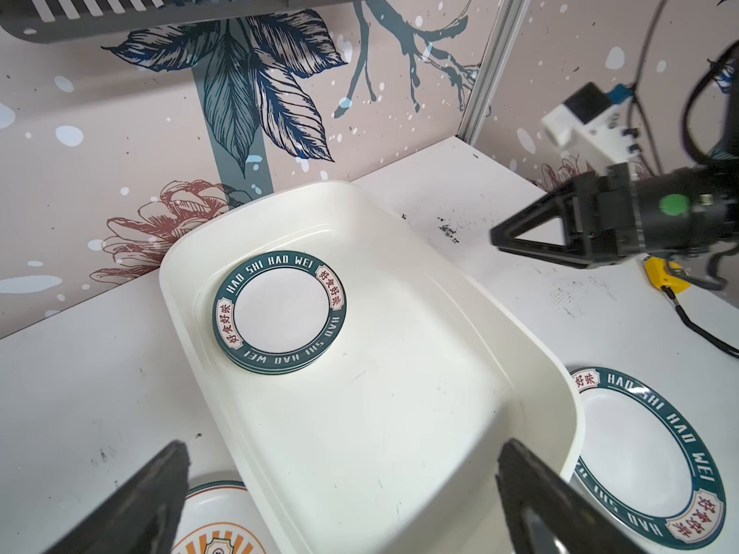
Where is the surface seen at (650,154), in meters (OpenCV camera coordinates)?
(0.514, -0.213, 0.631)

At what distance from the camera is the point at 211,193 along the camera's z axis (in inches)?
19.19

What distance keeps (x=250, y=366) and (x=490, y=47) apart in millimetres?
798

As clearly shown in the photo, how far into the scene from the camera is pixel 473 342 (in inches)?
17.63

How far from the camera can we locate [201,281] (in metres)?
0.439

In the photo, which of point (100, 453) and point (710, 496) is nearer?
point (100, 453)

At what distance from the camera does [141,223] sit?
0.436m

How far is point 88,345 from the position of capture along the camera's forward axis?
0.388 m

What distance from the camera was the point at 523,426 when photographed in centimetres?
40.0

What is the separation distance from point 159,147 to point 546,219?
1.517 feet

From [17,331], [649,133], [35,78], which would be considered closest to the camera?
[35,78]

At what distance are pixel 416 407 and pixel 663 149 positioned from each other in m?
0.630

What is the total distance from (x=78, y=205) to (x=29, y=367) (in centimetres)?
19.9

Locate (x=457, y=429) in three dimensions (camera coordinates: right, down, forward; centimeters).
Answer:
(10.3, 17.0, 39.6)

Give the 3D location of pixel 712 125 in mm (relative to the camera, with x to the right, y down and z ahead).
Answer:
(547, -228, 559)

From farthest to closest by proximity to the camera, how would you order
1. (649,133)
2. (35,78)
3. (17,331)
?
(649,133) → (17,331) → (35,78)

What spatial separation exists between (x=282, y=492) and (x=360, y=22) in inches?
24.20

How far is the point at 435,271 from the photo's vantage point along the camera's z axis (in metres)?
0.457

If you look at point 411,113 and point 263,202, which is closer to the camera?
point 263,202

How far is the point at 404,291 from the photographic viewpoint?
19.75 inches

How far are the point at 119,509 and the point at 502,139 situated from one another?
3.057 ft

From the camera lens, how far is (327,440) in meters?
0.363

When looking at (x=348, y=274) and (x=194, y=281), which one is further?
(x=348, y=274)
